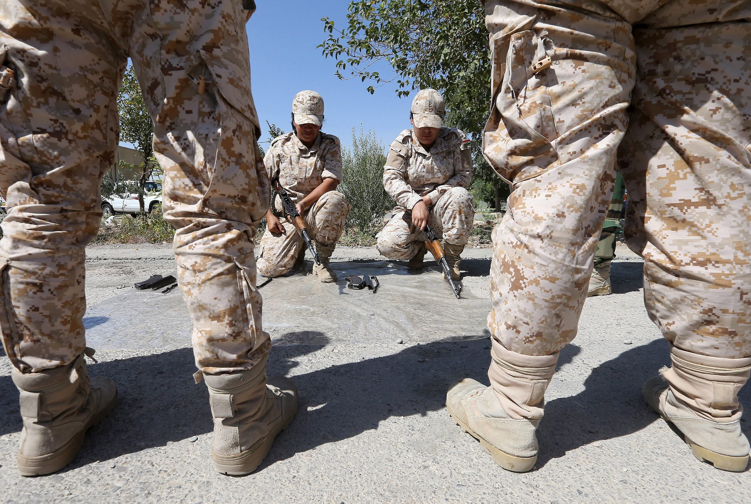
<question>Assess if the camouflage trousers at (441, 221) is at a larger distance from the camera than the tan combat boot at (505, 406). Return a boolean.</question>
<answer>True</answer>
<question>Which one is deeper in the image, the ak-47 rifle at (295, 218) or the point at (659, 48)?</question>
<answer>Farther: the ak-47 rifle at (295, 218)</answer>
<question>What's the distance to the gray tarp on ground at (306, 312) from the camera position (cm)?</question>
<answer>It's roughly 195.4 cm from the lens.</answer>
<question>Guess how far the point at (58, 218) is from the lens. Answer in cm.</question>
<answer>I'd estimate 104.7 cm.</answer>
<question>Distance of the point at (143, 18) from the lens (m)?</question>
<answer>Looks like 0.985 m.</answer>
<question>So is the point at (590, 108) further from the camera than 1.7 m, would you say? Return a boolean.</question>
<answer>False</answer>
